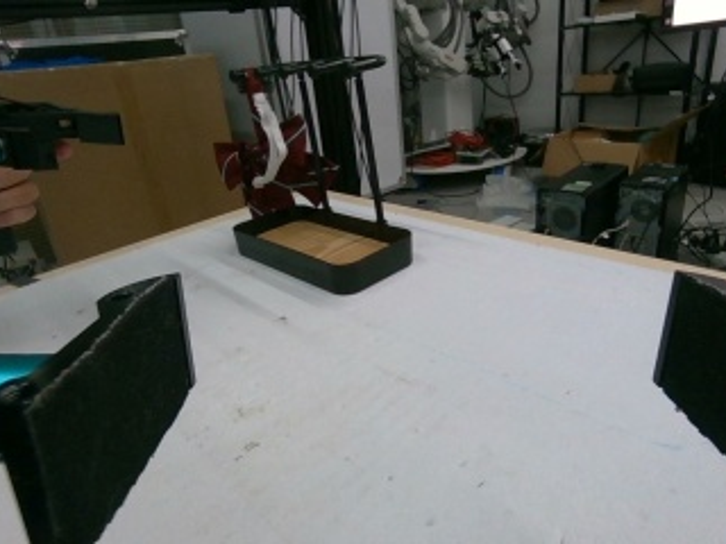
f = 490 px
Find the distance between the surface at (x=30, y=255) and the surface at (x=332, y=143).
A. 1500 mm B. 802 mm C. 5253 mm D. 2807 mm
A. 1500 mm
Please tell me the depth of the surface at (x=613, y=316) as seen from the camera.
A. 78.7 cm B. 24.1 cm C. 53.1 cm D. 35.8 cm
D. 35.8 cm
